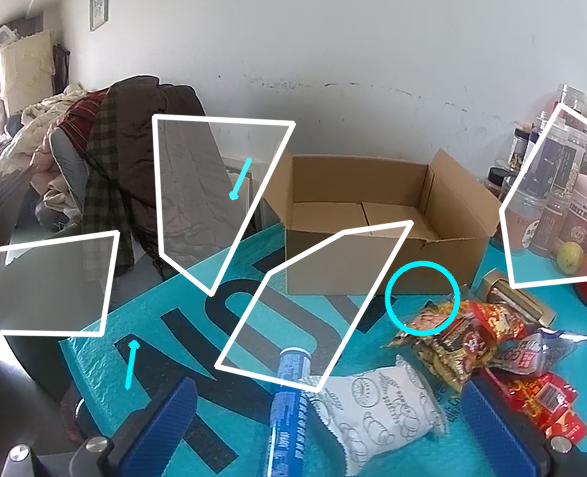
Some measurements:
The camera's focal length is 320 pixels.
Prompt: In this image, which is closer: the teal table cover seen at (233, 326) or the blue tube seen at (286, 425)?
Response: blue tube

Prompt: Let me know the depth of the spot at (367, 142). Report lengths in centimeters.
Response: 76.3

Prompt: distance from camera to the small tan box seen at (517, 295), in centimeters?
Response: 29.7

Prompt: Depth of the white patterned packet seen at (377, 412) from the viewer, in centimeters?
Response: 19.9

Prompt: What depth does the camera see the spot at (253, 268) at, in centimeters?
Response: 40.4

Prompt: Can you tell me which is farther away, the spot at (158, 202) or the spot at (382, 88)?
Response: spot at (158, 202)

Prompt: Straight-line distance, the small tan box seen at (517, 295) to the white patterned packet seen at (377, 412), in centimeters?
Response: 22.9

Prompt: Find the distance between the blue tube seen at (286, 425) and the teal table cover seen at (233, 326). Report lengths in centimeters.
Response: 13.8

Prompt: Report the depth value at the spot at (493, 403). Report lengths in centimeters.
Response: 7.5

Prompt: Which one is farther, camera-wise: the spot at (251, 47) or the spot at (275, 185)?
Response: spot at (251, 47)

